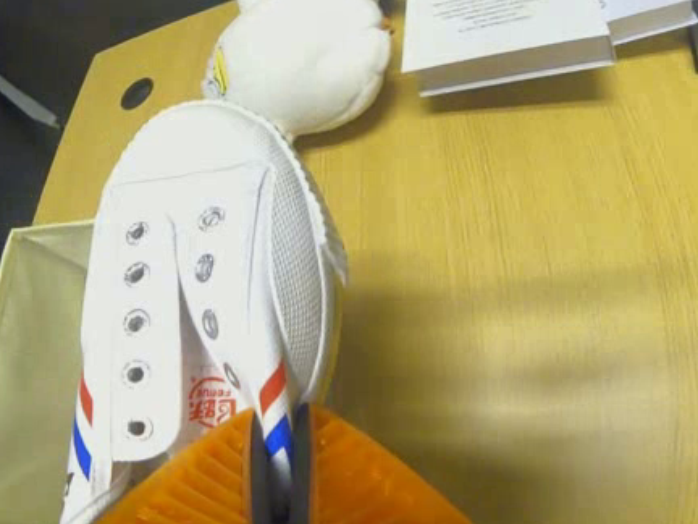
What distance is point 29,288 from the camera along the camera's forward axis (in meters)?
0.358

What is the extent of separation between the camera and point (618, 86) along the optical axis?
1.286 ft

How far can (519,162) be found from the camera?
40.7 centimetres

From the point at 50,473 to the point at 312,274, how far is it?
33.9 cm

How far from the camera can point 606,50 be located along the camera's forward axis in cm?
33.1

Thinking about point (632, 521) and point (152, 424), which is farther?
point (632, 521)

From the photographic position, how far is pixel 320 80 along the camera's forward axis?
0.417 meters

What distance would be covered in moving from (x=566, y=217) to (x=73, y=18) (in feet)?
2.827

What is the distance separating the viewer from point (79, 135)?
2.265ft

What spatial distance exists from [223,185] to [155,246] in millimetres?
30

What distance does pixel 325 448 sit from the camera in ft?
0.404

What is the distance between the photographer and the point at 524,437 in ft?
1.094

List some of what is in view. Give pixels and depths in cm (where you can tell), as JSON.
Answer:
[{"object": "open beige fabric storage box", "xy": [21, 379], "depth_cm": 33.4}, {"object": "white lace-up canvas shoe", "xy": [206, 274]}]

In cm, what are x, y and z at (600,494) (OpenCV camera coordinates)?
(17.3, 18.2, 29.7)

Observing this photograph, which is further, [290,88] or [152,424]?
[290,88]

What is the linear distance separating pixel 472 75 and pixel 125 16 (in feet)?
2.220

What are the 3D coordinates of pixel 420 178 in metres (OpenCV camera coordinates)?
(0.061, -0.079, 0.437)

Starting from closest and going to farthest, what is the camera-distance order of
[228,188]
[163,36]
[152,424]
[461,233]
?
[152,424], [228,188], [461,233], [163,36]
